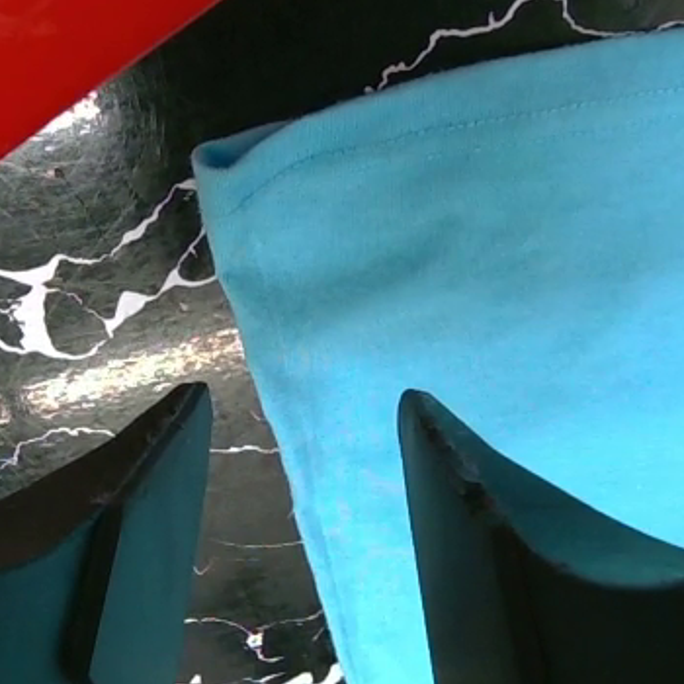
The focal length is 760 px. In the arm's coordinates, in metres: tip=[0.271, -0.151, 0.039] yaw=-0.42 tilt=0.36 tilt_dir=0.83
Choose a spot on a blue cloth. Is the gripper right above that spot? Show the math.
Blue cloth: pixel (645, 251)
Spot straight below the gripper: (288, 335)
Error right in the picture ~ 0.083 m
Error up in the picture ~ 0.017 m
Picture right, in the arm's axes = (cos(yaw), sin(yaw)) = (cos(-0.42), sin(-0.42)) = (0.913, -0.408)
Picture up, in the arm's axes = (-sin(yaw), cos(yaw)) = (0.408, 0.913)
Move = error right * picture right + error up * picture up = 0.083 * (0.913, -0.408) + 0.017 * (0.408, 0.913) = (0.083, -0.018) m
New position = tip + move = (0.271, -0.151) + (0.083, -0.018) = (0.354, -0.169) m
Distance to move = sqrt(0.083**2 + (-0.018)**2) = 0.085 m
Lined up (within 0.02 m)? 0.085 >= 0.02, so no
